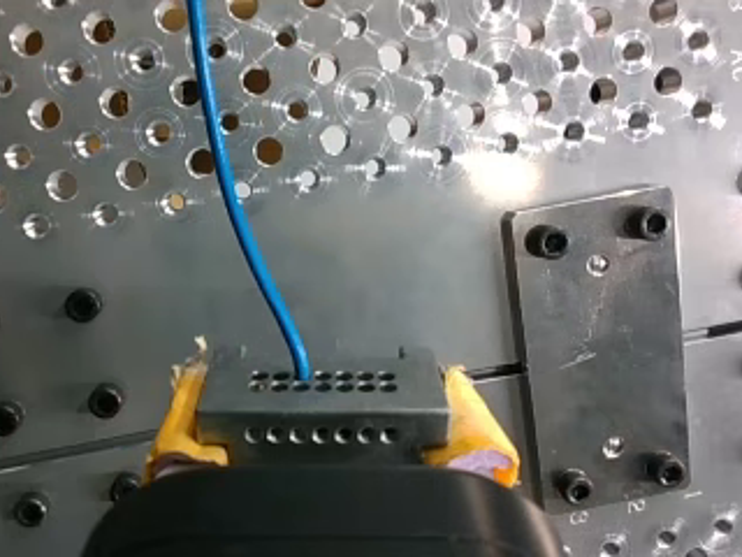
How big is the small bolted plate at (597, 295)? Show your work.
Real size ~ 9.9 cm
Edge pixels: (586, 200), (624, 499)
Apparent size = sqrt((624 - 586)**2 + (499 - 200)**2) = 301 px
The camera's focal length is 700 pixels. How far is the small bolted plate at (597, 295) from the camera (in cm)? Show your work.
Depth = focal length * real size / apparent size = 700 * 9.9 / 301 = 23.0 cm
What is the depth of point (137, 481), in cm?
22.1
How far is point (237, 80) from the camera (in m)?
0.199
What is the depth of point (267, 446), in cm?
10.9
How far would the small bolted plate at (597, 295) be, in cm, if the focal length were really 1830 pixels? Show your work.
Depth = focal length * real size / apparent size = 1830 * 9.9 / 301 = 60.2 cm
